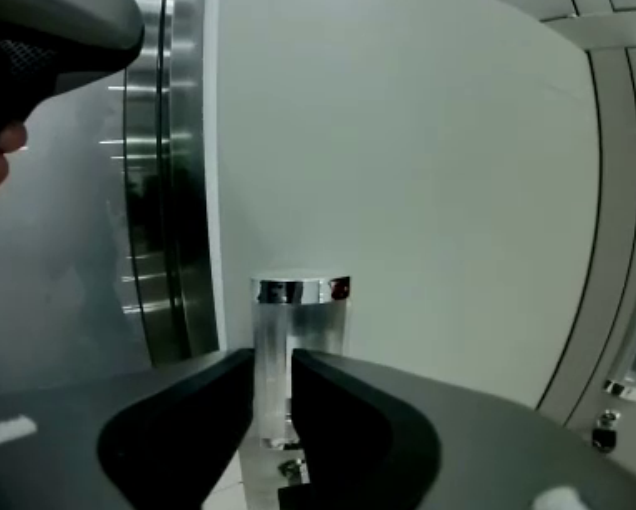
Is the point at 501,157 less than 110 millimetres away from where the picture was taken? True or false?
False

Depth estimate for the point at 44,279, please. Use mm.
448 millimetres

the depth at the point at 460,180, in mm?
214 millimetres

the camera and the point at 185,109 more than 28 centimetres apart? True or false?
True

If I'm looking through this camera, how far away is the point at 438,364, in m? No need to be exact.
0.26 metres

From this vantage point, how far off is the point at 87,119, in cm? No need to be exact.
44 centimetres

